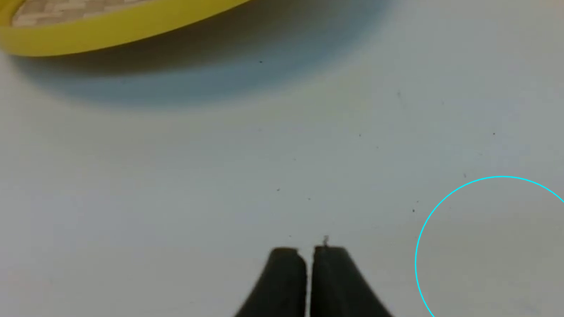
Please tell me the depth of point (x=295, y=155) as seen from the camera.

331mm.

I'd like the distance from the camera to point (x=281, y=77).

Its depth is about 380mm.

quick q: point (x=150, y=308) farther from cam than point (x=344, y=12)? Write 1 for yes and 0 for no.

0

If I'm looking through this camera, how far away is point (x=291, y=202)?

I'd say 307mm.

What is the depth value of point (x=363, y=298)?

I'd estimate 95mm.

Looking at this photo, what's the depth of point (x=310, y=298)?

104mm from the camera.

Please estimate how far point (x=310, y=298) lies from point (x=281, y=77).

My estimate is 285mm.

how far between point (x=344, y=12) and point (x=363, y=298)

The distance is about 355mm.

